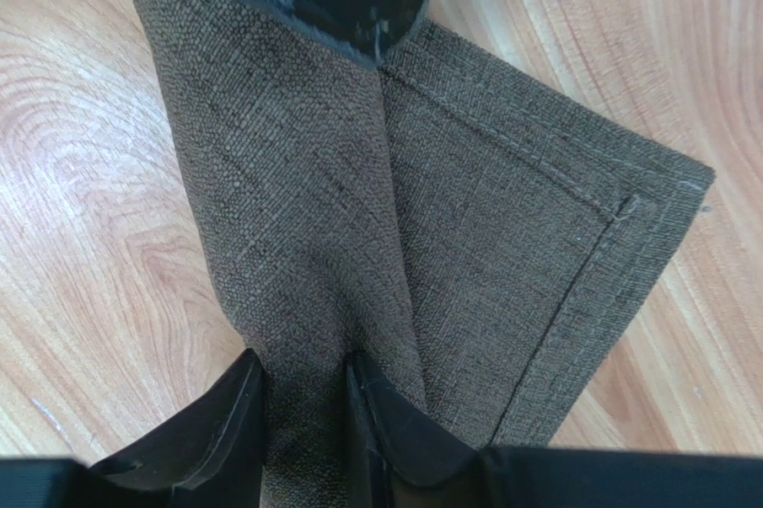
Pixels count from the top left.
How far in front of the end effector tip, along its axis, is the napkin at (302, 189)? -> 2.3 cm
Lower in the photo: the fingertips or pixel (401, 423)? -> pixel (401, 423)
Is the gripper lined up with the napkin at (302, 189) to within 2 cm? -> no
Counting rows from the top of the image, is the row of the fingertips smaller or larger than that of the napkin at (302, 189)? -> larger
